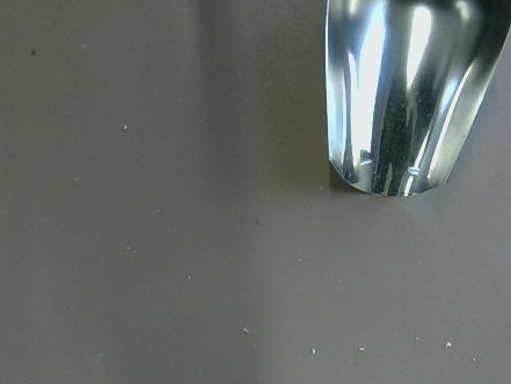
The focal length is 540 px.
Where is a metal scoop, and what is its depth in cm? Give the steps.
Position in the image: (415, 34)
Endpoints: (327, 81), (489, 81)
Apparent size = 489 − 327 = 162 px
Physical size ≈ 8.7 cm
Distance = focal length × physical size / apparent size = 540 × 8.7 / 162 = 29.0 cm
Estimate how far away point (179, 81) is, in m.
0.318
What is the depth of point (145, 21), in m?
0.317
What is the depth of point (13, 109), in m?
0.319
